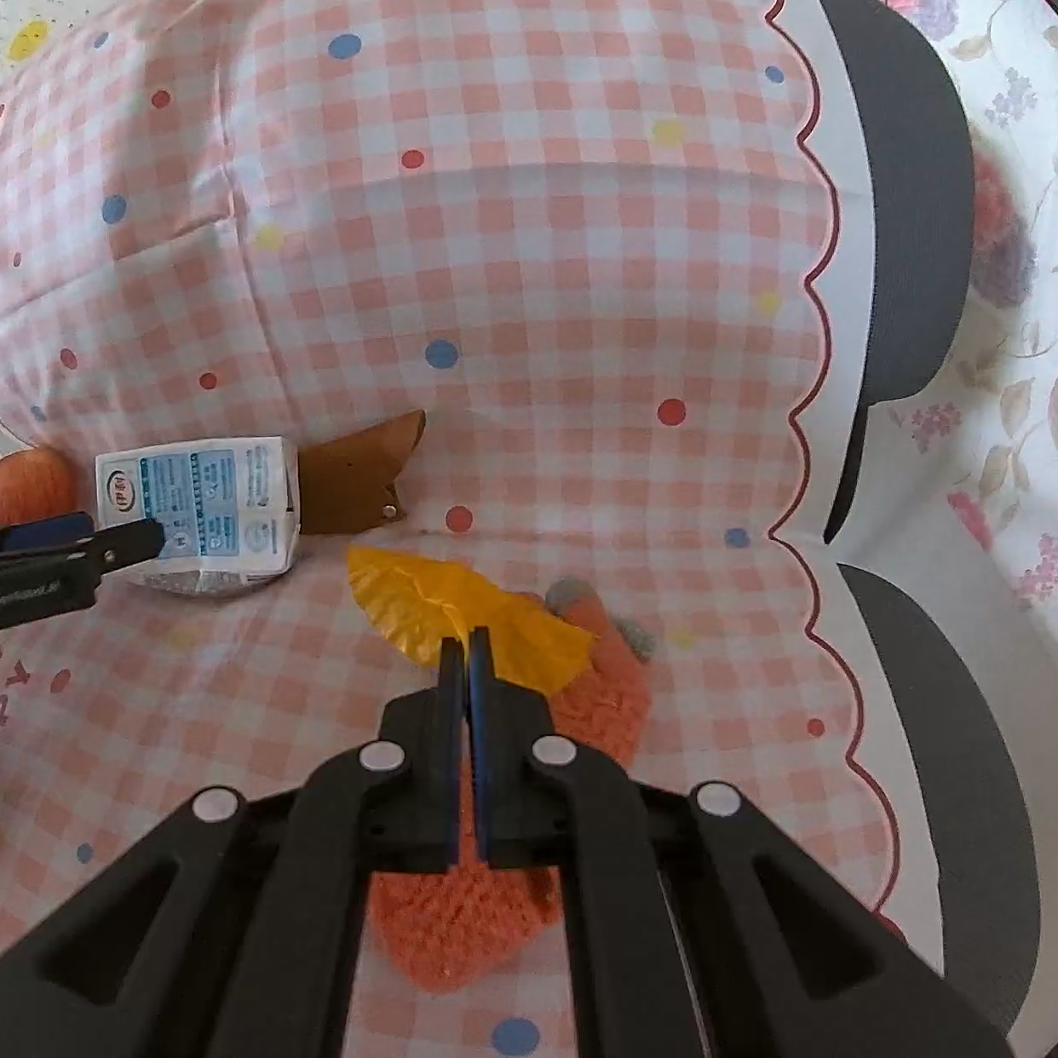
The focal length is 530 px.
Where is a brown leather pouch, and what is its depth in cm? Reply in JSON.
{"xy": [365, 480], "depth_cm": 27.8}
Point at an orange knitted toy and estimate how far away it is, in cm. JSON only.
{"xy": [595, 701], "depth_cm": 17.7}
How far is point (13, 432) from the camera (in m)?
0.303
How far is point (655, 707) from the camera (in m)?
0.200
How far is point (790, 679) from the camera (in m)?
0.197
